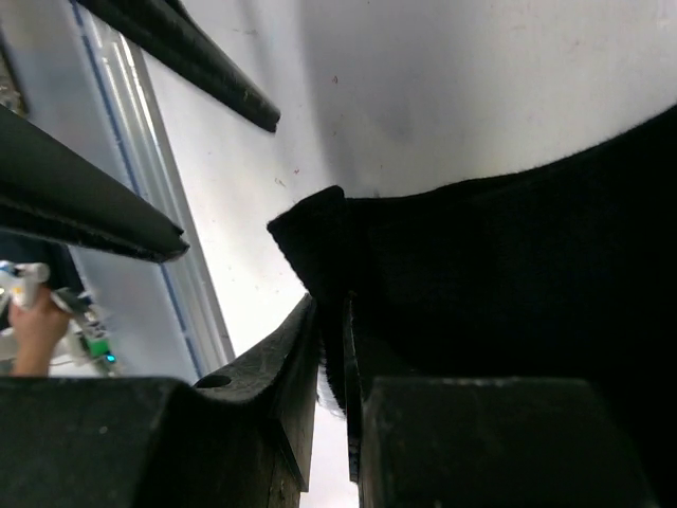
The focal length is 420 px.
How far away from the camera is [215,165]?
21.8cm

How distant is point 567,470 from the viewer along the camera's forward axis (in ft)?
0.097

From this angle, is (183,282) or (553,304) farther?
(183,282)

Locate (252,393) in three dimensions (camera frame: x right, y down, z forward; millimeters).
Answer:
(-15, 22, 65)

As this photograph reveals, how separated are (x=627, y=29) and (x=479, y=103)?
33mm

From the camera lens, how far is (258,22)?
0.510 ft

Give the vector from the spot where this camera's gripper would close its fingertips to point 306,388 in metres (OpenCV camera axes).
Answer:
(-0.005, 0.017, -0.043)

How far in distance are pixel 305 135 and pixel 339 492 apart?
20.2 cm

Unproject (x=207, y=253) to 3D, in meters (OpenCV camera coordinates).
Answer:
(-0.089, 0.001, 0.266)

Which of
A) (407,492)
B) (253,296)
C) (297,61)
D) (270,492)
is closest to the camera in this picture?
(407,492)

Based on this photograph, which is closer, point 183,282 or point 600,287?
point 600,287

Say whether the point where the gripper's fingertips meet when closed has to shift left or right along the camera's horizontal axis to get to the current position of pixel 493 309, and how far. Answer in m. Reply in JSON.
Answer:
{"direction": "right", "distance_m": 0.046}

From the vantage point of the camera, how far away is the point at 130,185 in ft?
1.035

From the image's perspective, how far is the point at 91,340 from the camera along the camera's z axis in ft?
2.519

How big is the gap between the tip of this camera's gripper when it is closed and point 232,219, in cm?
10.1

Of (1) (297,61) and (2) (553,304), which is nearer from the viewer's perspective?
(2) (553,304)

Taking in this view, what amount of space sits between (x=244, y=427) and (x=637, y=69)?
0.092 m

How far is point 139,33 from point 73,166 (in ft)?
0.129

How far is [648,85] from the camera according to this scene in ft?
0.256

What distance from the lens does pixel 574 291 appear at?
9.9 cm

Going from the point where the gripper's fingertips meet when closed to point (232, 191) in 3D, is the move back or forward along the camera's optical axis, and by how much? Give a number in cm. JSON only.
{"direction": "forward", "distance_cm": 6.5}

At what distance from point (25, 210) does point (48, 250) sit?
1.040 metres

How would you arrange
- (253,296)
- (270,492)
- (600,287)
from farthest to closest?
(253,296)
(600,287)
(270,492)

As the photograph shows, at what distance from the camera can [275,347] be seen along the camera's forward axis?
0.309 feet

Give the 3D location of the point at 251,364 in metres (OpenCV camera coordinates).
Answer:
(-0.020, 0.023, 0.085)

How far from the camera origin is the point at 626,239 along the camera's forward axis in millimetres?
88

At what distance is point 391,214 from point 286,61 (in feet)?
0.232
